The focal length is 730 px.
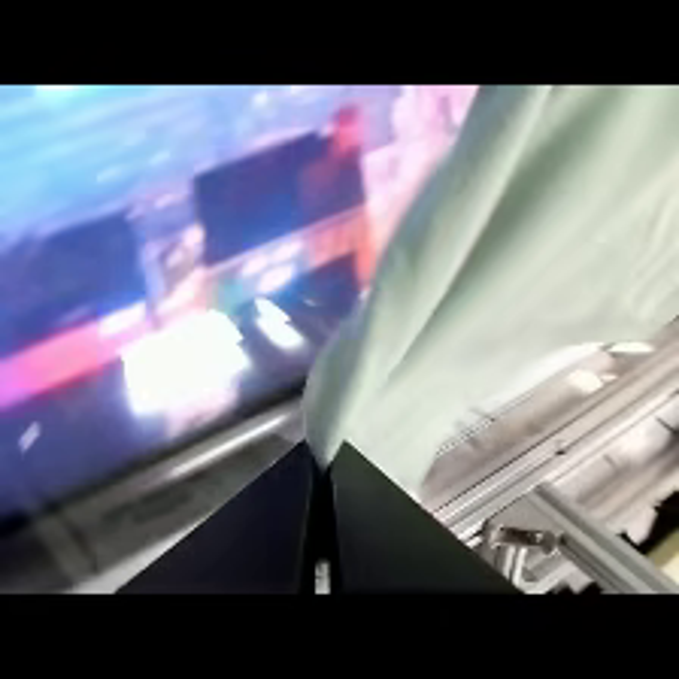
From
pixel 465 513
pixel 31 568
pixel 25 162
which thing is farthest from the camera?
pixel 465 513

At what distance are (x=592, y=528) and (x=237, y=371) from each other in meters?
0.226

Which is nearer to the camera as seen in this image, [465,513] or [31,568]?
[31,568]

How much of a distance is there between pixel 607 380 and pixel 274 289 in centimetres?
25.8

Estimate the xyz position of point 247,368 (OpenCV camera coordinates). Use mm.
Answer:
(-25, 6, 258)

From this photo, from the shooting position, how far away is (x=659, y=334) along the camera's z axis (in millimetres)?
443

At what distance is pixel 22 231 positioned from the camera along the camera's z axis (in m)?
0.180

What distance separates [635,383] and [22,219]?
0.375 meters

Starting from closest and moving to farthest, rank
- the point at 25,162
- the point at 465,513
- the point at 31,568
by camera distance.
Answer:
1. the point at 25,162
2. the point at 31,568
3. the point at 465,513

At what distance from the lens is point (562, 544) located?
38.4 cm

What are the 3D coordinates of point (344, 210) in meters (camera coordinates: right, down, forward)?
(0.009, -0.047, 0.241)

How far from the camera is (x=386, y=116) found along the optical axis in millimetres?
229

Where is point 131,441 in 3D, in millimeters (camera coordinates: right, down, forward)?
(-63, 30, 247)

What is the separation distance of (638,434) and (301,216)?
320 mm

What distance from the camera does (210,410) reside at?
260 millimetres

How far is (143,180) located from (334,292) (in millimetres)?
91

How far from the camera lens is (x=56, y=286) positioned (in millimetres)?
196

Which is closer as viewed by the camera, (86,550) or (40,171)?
(40,171)

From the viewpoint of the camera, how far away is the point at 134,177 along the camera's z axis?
0.616 ft

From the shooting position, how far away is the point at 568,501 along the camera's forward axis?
0.393 meters

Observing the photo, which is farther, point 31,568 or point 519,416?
point 519,416

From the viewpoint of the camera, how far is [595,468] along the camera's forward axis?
17.38 inches

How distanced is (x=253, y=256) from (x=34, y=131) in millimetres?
81
